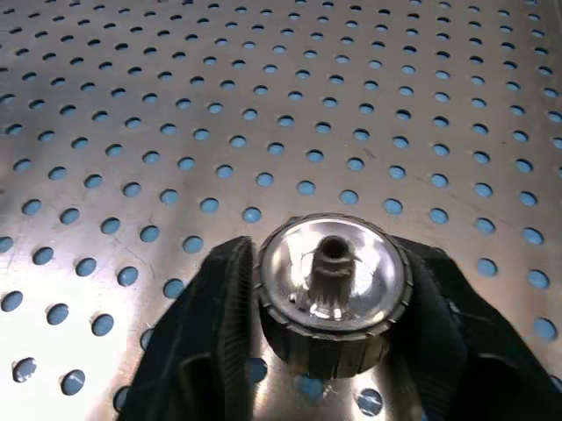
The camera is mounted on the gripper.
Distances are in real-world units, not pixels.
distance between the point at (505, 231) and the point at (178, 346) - 115 mm
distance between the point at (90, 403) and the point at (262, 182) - 88 mm
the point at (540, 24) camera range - 188 mm
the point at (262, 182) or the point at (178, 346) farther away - The point at (262, 182)
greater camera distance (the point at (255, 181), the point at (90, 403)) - The point at (255, 181)
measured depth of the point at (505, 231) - 120 mm
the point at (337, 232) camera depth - 91 mm
